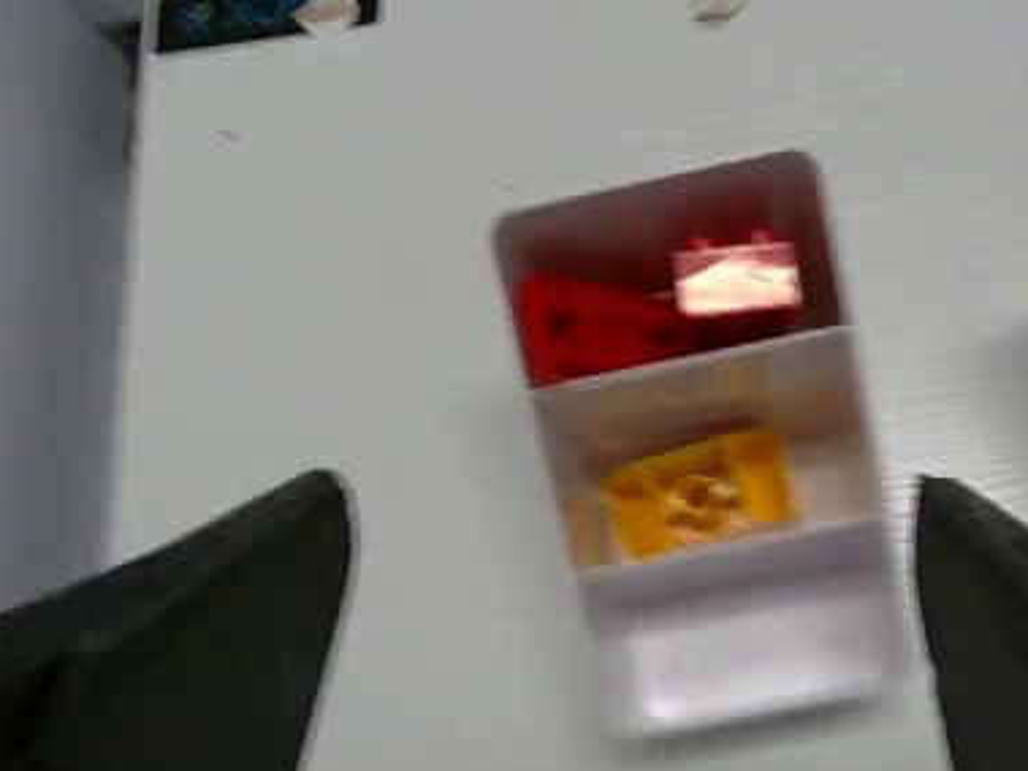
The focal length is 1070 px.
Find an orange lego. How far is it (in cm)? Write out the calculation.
Pixel: (720, 490)
Edges: (611, 519), (786, 469)
Span in the image = sqrt((786 - 611)**2 + (519 - 469)**2) = 182 px
Real span ~ 6.3 cm
Depth = focal length * real span / span in the image = 1070 * 6.3 / 182 = 37.0 cm
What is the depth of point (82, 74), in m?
0.512
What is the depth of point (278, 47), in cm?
48.2
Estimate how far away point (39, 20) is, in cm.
48.5
